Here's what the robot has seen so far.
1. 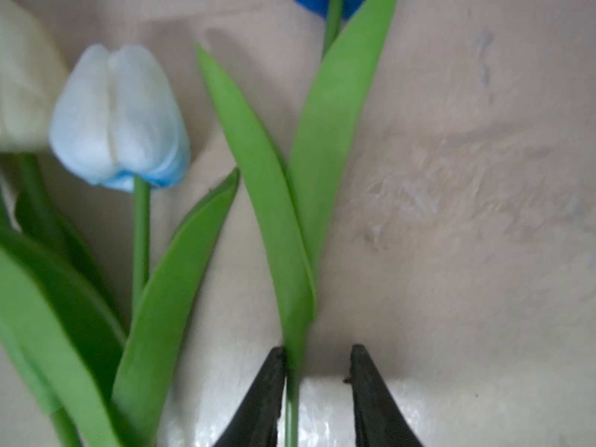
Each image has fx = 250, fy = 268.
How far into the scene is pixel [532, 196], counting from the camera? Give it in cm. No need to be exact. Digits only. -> 9
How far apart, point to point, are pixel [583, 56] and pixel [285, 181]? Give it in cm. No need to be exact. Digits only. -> 12
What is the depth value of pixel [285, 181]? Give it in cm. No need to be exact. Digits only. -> 9
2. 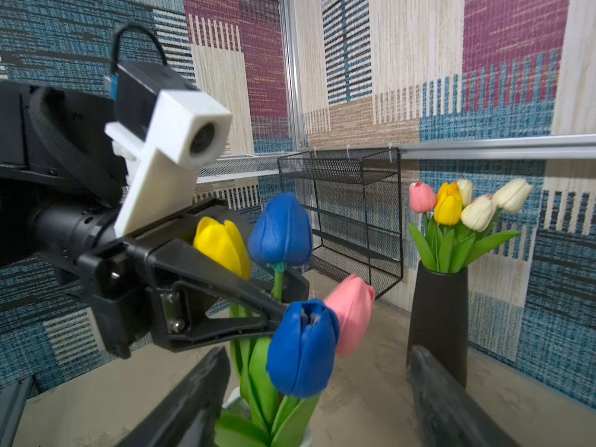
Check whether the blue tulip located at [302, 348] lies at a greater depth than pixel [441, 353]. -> Nope
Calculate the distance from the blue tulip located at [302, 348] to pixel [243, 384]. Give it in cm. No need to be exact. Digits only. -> 8
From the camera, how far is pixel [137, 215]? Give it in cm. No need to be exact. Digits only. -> 15
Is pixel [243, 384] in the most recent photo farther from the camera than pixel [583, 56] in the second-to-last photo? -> Yep
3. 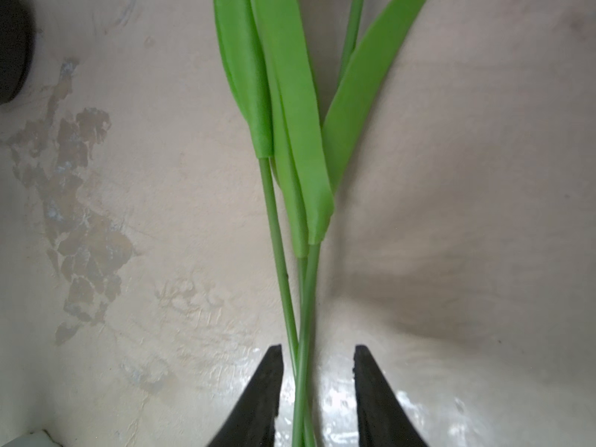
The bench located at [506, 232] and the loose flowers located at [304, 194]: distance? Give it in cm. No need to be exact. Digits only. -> 8
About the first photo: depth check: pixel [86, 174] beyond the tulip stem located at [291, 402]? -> Nope
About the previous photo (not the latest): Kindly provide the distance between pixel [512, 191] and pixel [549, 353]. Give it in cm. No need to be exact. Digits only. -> 33
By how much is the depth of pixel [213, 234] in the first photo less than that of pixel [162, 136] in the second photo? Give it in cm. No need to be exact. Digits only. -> 3
